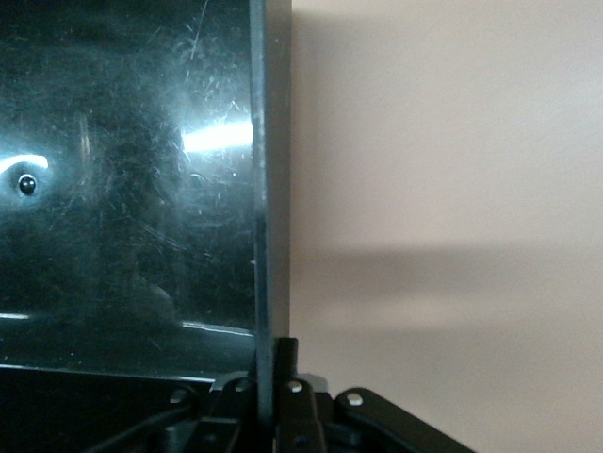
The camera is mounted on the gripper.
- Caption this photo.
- A scratched, glossy dark panel stands beside a plain pale surface, with black gripper parts at the bottom.
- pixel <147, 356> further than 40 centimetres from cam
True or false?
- false
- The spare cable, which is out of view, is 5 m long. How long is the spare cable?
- The spare cable is 5 m long.
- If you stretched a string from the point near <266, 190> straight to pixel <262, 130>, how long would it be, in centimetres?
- approx. 1.5 centimetres
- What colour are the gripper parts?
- Black.
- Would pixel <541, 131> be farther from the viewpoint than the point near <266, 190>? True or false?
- true
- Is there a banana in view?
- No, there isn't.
